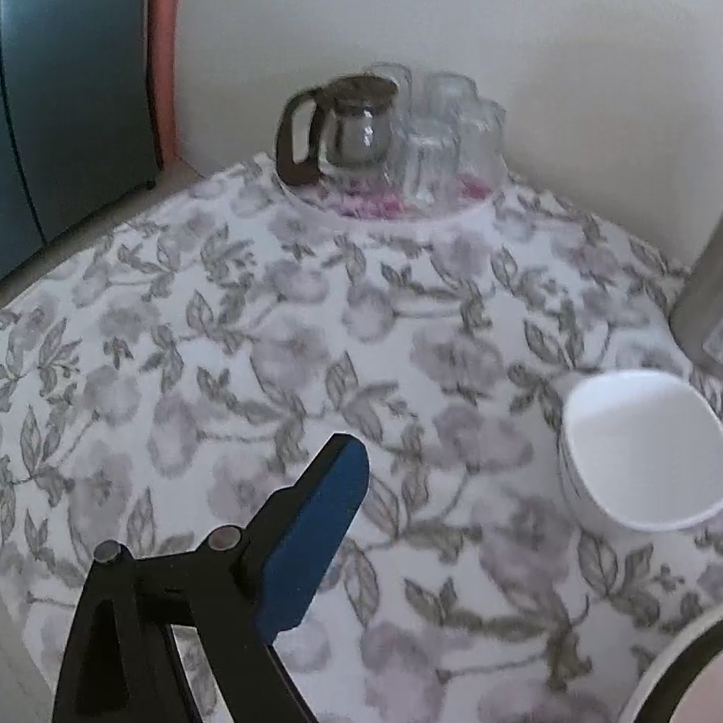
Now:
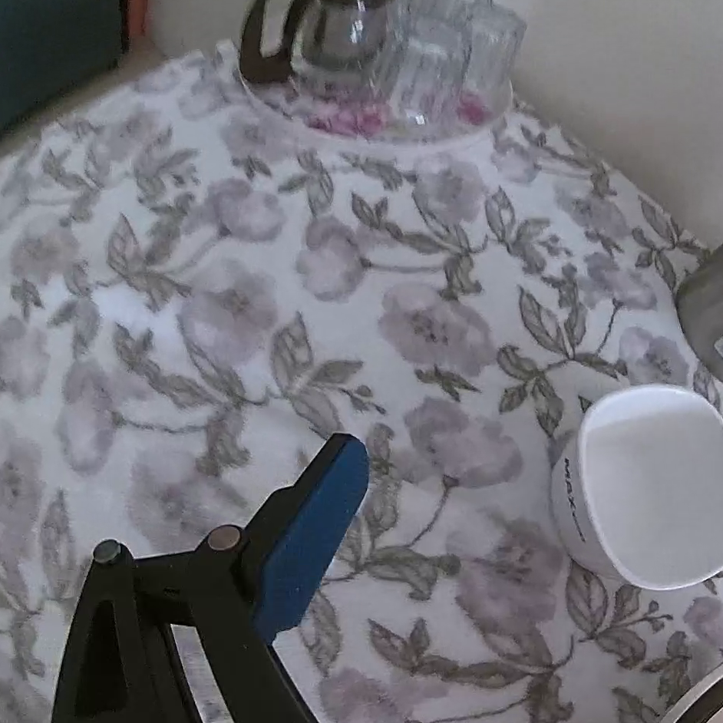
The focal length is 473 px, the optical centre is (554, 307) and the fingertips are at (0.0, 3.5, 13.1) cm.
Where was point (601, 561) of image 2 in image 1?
[599, 518]
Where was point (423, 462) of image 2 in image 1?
[449, 453]
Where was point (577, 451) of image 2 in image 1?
[564, 432]
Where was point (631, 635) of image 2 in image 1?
[644, 595]
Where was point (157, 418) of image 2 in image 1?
[234, 432]
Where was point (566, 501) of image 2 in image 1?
[568, 477]
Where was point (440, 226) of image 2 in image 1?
[454, 281]
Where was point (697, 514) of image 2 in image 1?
[679, 471]
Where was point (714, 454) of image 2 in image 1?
[691, 423]
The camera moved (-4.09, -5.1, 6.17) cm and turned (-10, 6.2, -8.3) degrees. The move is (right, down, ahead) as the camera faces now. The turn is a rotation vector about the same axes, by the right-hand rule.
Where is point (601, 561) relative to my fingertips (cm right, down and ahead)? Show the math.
Match in image 1: (599, 518)
Lens distortion: too large to triangulate
Estimated depth ≈ 20.2 cm
Right of the camera ≈ 2.3 cm
Down from the camera ≈ 12.2 cm
Offset = (right, down, depth) − fingertips = (2.3, 12.2, 20.2) − (0.0, 3.5, 13.1) = (2.3, 8.7, 7.1) cm
Would the fingertips close on that exact spot? no
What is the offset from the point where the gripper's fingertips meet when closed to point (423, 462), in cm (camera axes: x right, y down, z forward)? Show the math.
Match in image 1: (449, 453)
Lens distortion: small
With the camera's turn undone = (449, 453) rotated by (10, -6.2, 8.3) degrees = (384, 350)
Disparity in y = 350 − 462 = -112 px
Pixels from centre = 350 − 307 = 43 px
Depth = (focal length × move down − pixels from centre × move ahead) / disparity = (473 × (-5.1) − 43 × 6.17) / (-112) = (-2412.3 − 265.31) / (-112) = -2677.61 / (-112) = 23.9 cm
Right of the camera ≈ -7.1 cm
Down from the camera ≈ 8.4 cm
Offset = (right, down, depth) − fingertips = (-7.1, 8.4, 23.9) − (0.0, 3.5, 13.1) = (-7.1, 4.9, 10.8) cm
Would the fingertips close on that exact spot? no
